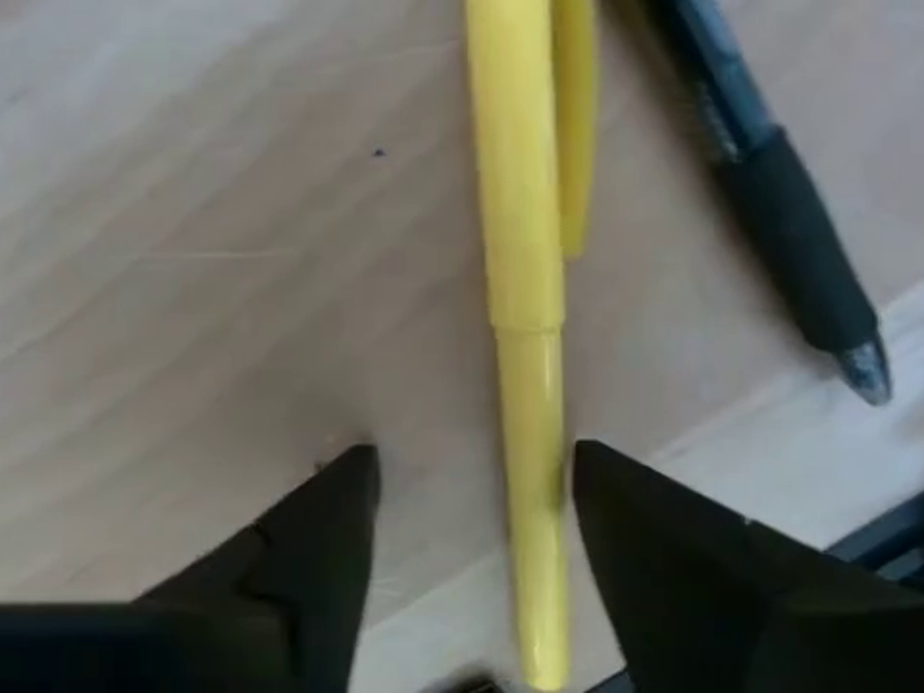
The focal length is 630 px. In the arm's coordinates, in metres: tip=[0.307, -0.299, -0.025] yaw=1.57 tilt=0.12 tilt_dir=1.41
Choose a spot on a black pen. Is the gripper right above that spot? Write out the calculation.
Black pen: at (782, 193)
Spot straight below the gripper: (468, 461)
Offset right in the picture ~ 0.036 m
Offset up in the picture ~ 0.047 m
Picture right, in the arm's axes = (cos(yaw), sin(yaw)) = (cos(1.57), sin(1.57)) = (0.001, 1.000)
Picture up, in the arm's axes = (-sin(yaw), cos(yaw)) = (-1.000, 0.001)
Move = offset right * picture right + offset up * picture up = 0.036 * (0.001, 1.000) + 0.047 * (-1.000, 0.001) = (-0.047, 0.036) m
Goal = tip + move = (0.307, -0.299) + (-0.047, 0.036) = (0.260, -0.263) m
Distance to move = sqrt((-0.047)**2 + 0.036**2) = 0.059 m
Lined up (within 0.02 m)? 0.059 >= 0.02, so no
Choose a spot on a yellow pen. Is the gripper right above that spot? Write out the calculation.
Yellow pen: at (526, 289)
Spot straight below the gripper: (468, 461)
Offset right in the picture ~ 0.003 m
Offset up in the picture ~ 0.036 m
Picture right, in the arm's axes = (cos(yaw), sin(yaw)) = (cos(1.57), sin(1.57)) = (0.001, 1.000)
Picture up, in the arm's axes = (-sin(yaw), cos(yaw)) = (-1.000, 0.001)
Move = offset right * picture right + offset up * picture up = 0.003 * (0.001, 1.000) + 0.036 * (-1.000, 0.001) = (-0.036, 0.003) m
Goal = tip + move = (0.307, -0.299) + (-0.036, 0.003) = (0.271, -0.296) m
Distance to move = sqrt((-0.036)**2 + 0.003**2) = 0.036 m
Lined up (within 0.02 m)? 0.036 >= 0.02, so no
